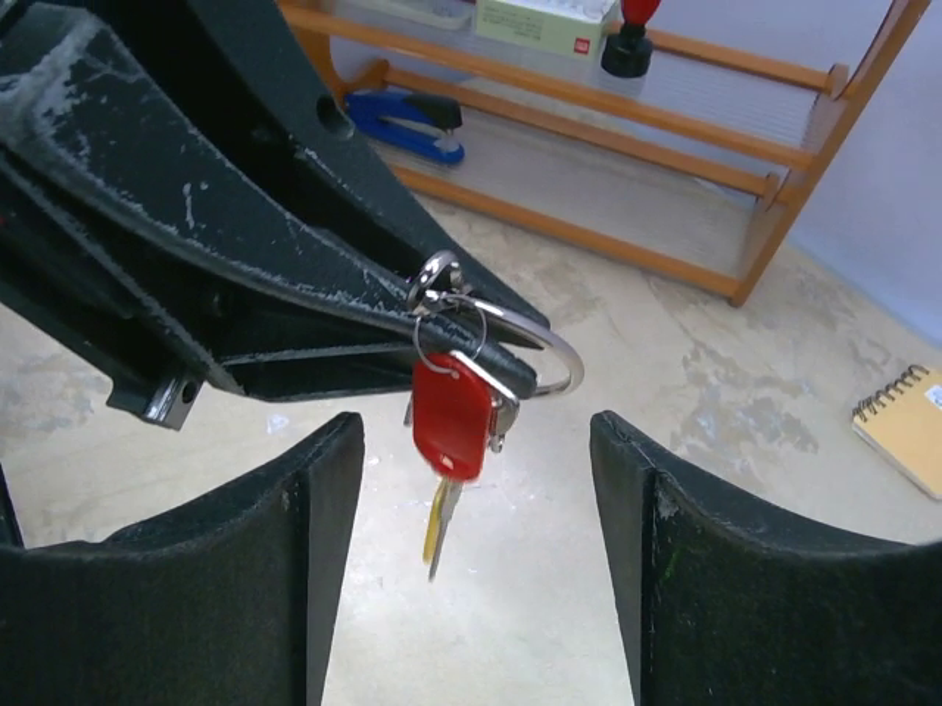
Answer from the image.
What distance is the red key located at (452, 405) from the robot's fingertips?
Approximately 0.5in.

